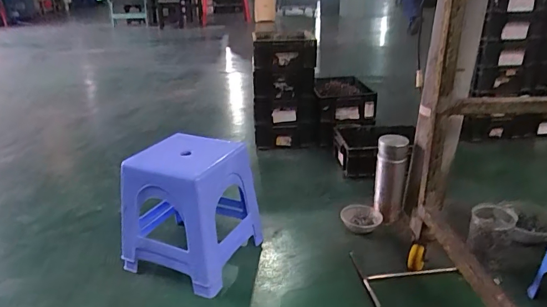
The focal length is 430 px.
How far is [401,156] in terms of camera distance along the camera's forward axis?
122.3cm

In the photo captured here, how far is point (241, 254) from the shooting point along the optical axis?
1.153m

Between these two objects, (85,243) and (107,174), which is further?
(107,174)

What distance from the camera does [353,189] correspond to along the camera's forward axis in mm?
1497

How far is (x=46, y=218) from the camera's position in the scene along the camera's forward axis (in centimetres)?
125.1

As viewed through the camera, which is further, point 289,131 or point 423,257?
point 289,131

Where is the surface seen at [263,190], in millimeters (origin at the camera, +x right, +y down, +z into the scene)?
(-35, 136, 1549)

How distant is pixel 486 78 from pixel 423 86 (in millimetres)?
860

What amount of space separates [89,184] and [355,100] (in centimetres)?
116.8

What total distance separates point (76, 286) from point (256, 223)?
0.462 metres

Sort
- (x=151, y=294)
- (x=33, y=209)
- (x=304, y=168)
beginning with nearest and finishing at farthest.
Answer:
(x=151, y=294) → (x=33, y=209) → (x=304, y=168)

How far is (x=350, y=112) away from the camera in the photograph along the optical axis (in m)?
1.932

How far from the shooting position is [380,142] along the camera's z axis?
125.7cm

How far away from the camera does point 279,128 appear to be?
73.87 inches

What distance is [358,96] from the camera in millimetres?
1924

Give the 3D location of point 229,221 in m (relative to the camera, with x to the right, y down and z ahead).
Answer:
(-0.124, 0.192, 1.192)

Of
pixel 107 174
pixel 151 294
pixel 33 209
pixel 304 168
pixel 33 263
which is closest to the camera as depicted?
pixel 151 294

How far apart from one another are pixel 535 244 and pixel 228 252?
82.6 centimetres

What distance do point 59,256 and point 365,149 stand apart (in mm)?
1048

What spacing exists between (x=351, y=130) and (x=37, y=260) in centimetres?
129.2

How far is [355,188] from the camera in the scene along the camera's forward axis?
1.503 meters

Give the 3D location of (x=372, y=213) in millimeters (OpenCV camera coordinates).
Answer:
(291, 175, 1250)

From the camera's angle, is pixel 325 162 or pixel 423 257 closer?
pixel 423 257
